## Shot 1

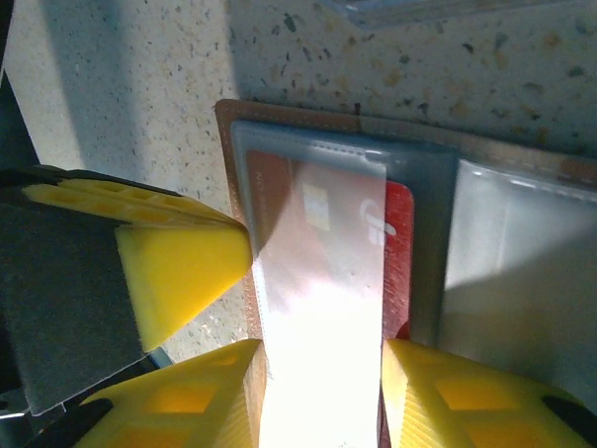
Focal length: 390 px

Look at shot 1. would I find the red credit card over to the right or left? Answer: right
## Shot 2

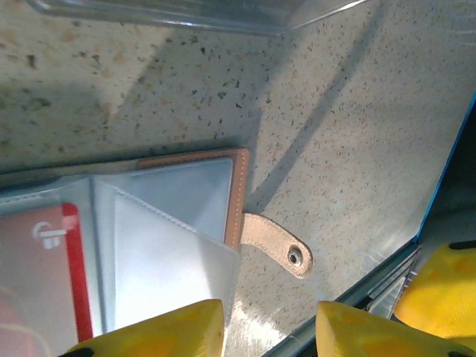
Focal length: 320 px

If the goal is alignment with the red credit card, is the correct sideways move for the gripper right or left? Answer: left
